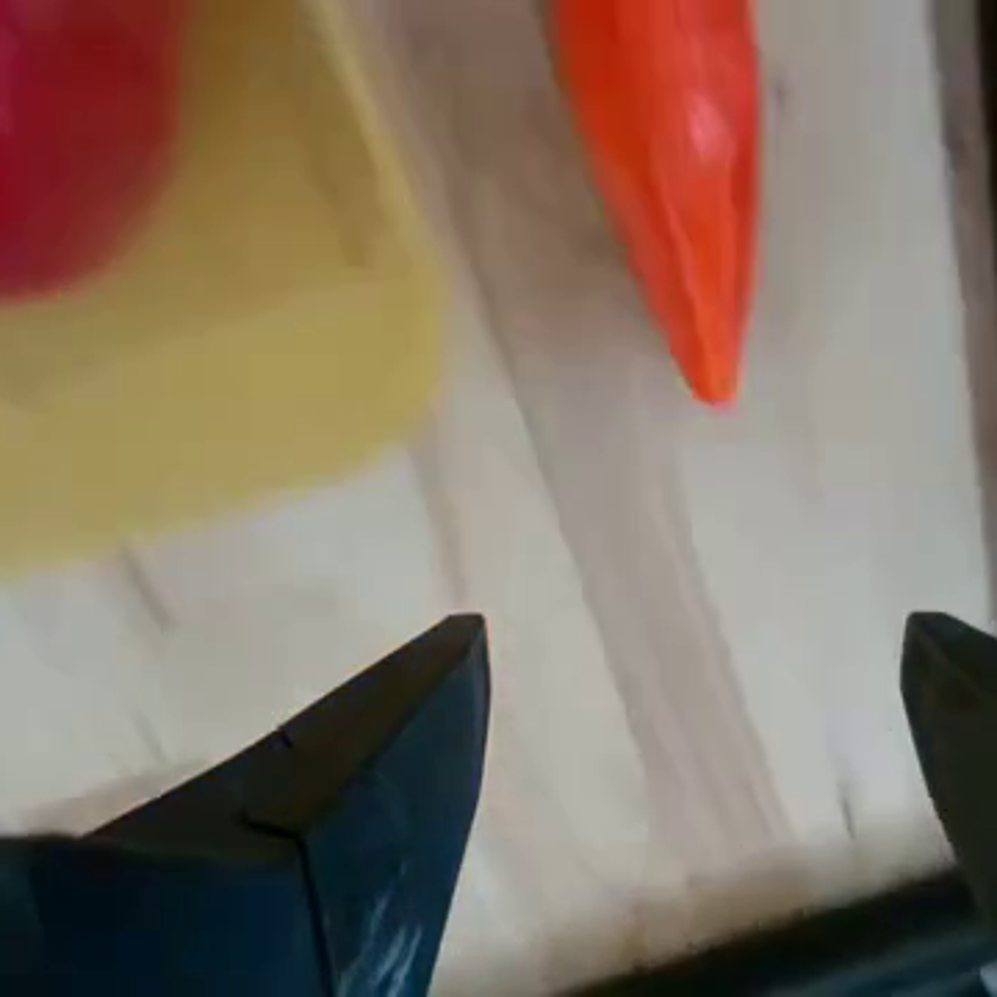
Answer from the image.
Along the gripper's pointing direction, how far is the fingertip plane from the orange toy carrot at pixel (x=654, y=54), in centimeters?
About 4.7 centimeters, forward only.

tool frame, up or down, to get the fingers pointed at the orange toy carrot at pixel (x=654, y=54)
Move up.

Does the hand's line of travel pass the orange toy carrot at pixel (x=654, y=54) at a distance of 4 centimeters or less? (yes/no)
no

